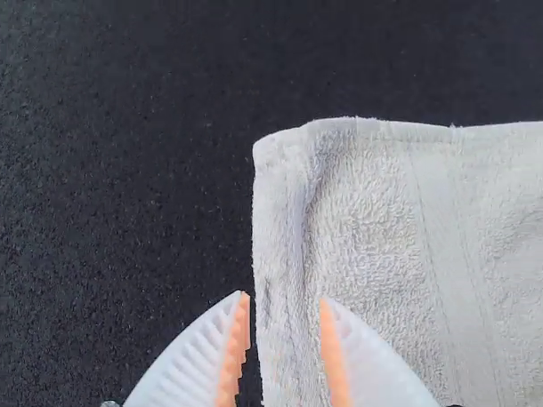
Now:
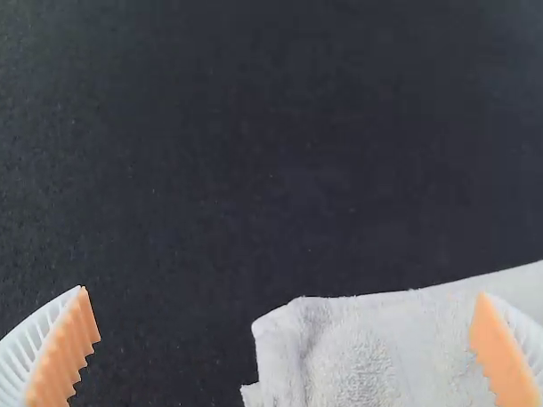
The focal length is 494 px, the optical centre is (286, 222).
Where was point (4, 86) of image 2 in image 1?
out of view
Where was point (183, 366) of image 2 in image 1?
out of view
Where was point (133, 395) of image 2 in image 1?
out of view
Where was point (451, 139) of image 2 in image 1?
out of view
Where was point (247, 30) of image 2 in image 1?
[268, 34]
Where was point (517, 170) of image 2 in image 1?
out of view
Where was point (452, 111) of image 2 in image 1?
out of view
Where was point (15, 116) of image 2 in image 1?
out of view
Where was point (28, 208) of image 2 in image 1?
out of view
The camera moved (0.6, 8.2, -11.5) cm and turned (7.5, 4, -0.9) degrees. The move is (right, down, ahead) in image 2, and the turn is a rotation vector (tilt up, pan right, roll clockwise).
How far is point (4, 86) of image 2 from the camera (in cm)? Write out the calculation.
Match in image 1: out of view, so can't triangulate
Depth ≈ 27.8 cm
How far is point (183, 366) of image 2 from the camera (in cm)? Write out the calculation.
Match in image 1: out of view, so can't triangulate
Depth ≈ 21.1 cm
